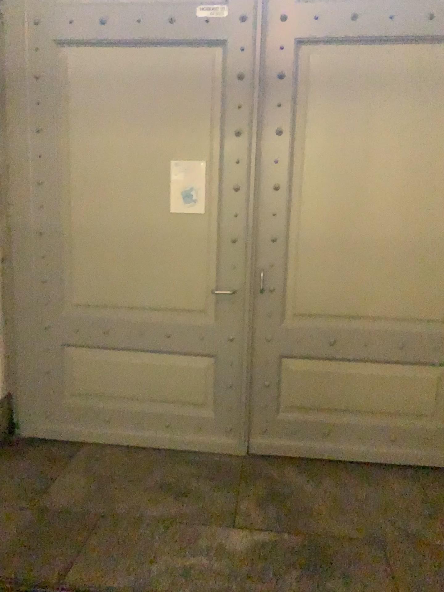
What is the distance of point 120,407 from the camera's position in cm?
320

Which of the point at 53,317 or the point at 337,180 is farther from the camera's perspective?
the point at 53,317

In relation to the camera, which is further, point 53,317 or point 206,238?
point 53,317

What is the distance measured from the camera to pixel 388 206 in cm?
287

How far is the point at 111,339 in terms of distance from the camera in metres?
3.15

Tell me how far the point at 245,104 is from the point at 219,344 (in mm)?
1424

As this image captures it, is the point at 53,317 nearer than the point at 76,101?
No

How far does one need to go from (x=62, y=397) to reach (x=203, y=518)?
127cm

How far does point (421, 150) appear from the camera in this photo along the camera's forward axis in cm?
280

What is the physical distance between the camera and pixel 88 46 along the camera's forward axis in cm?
289

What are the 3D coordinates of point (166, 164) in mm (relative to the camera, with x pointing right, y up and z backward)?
(-324, 743, -2939)

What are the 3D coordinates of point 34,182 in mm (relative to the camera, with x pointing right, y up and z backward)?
(-1143, 655, -3041)

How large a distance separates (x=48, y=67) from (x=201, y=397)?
219cm

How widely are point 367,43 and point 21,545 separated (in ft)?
10.2

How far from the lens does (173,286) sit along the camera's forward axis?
305 centimetres

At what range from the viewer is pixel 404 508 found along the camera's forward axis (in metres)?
2.65

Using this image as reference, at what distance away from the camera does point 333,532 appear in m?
2.45

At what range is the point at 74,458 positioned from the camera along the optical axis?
3096mm

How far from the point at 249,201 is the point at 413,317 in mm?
1190

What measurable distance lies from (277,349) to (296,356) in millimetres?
121

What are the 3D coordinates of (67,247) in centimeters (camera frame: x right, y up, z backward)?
(-96, 26, -308)
